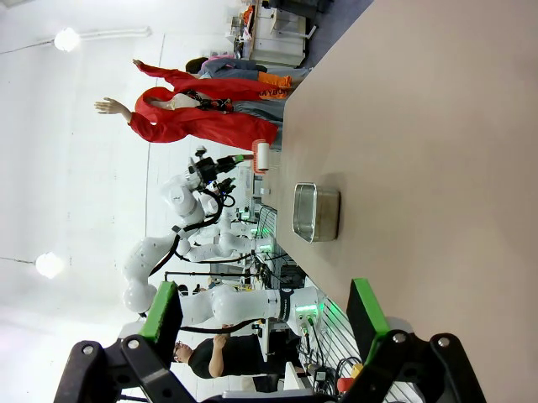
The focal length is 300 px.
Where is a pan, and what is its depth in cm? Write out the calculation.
Pixel: (316, 211)
Edges: (314, 242), (318, 185)
Span in the image = √((318 − 314)² + (242 − 185)²) = 57 px
Real span ≈ 11.6 cm
Depth = focal length × real span / span in the image = 300 × 11.6 / 57 = 61.1 cm
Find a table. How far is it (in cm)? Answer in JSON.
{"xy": [420, 125], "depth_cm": 35.3}
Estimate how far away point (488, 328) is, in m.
0.219
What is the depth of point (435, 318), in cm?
30.0
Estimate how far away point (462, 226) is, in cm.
27.6
